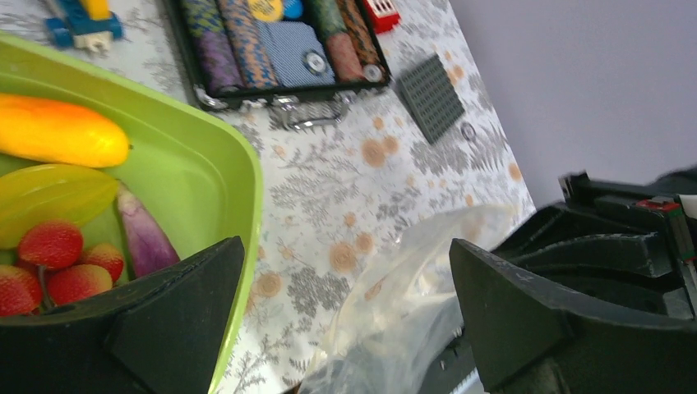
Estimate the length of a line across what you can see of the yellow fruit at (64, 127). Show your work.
Real size ≈ 5.2 cm
Endpoints: (60, 162), (67, 102)
Apparent size = √((67 - 60)² + (162 - 102)²) = 60 px
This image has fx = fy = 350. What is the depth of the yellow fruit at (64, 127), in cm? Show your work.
Depth = focal length · real size / apparent size = 350 · 5.2 / 60 = 30.3 cm
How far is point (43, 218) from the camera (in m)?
0.275
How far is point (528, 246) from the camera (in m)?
0.248
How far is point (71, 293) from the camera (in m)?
0.259
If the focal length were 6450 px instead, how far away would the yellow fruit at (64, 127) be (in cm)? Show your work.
Depth = focal length · real size / apparent size = 6450 · 5.2 / 60 = 559.0 cm
